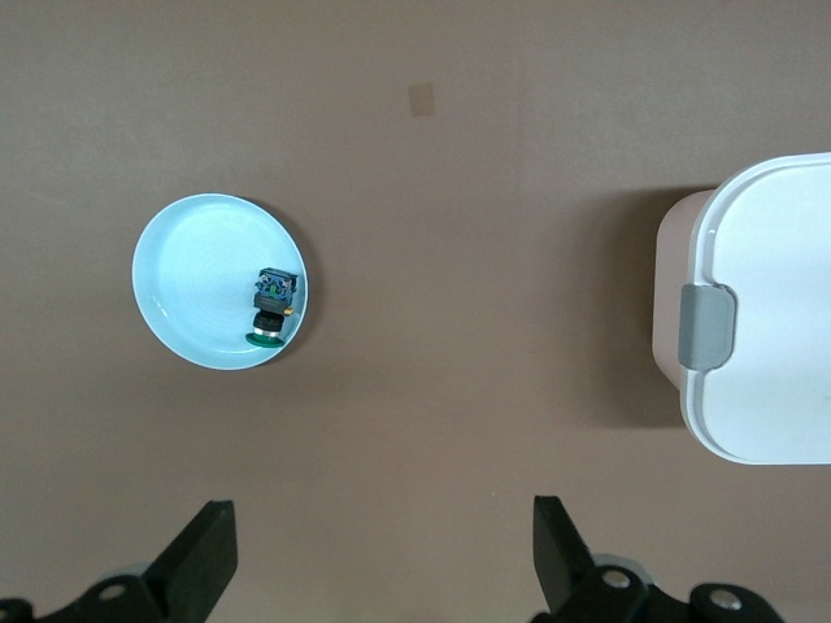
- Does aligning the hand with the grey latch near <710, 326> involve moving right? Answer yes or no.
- yes
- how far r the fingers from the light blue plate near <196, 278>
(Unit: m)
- The fingertips are 0.447 m from the light blue plate near <196, 278>.
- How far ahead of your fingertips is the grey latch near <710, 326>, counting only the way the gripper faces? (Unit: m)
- 0.204 m in the pointing direction.
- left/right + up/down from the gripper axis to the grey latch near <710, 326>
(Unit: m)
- The sideways and vertical offset from the gripper's axis to the grey latch near <710, 326> is 0.222 m right and 0.038 m up.
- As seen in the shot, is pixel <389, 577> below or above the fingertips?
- In the shot, pixel <389, 577> is below the fingertips.
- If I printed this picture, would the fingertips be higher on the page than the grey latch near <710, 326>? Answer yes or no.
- No.
